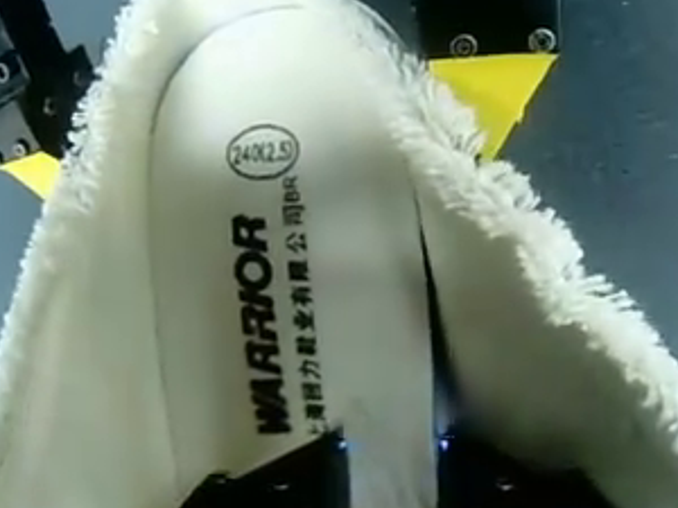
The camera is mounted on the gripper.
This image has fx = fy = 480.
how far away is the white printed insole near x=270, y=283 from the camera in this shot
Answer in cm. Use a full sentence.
The estimated depth of the white printed insole near x=270, y=283 from the camera is 10.0 cm.
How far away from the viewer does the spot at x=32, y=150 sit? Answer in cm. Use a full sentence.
The estimated depth of the spot at x=32, y=150 from the camera is 8.3 cm.
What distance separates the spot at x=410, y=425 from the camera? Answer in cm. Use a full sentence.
Looking through the camera, the spot at x=410, y=425 is about 9.5 cm away.
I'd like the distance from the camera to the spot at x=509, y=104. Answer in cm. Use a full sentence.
In this image, the depth of the spot at x=509, y=104 is roughly 6.8 cm.
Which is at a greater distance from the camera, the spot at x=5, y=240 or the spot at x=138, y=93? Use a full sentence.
Of the pair the spot at x=5, y=240 and the spot at x=138, y=93, the one farther out is the spot at x=5, y=240.
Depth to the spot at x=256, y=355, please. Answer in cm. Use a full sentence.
In this image, the depth of the spot at x=256, y=355 is roughly 10.0 cm.
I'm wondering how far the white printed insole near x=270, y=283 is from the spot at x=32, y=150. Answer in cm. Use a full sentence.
The straight-line distance between the spot at x=32, y=150 and the white printed insole near x=270, y=283 is 5.9 cm.
